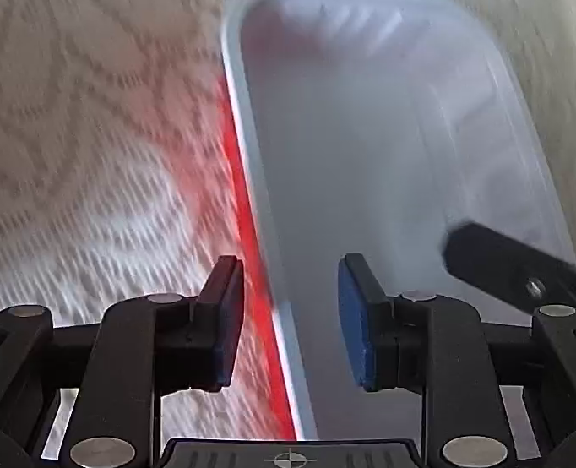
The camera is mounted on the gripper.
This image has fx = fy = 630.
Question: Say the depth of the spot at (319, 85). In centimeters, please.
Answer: 21.0

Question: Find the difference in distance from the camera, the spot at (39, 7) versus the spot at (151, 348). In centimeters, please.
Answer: 10.2

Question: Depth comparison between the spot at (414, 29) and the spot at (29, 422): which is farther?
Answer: spot at (414, 29)

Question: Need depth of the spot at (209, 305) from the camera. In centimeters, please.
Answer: 11.0

